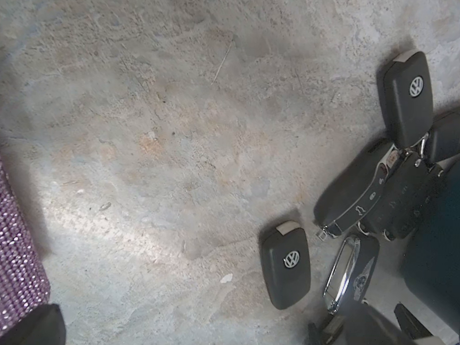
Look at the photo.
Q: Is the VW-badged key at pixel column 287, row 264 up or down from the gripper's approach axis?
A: down
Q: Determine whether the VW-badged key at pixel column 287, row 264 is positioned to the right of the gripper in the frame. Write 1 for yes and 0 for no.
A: 1
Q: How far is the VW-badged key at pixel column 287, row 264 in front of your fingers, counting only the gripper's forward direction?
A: 0.085 m
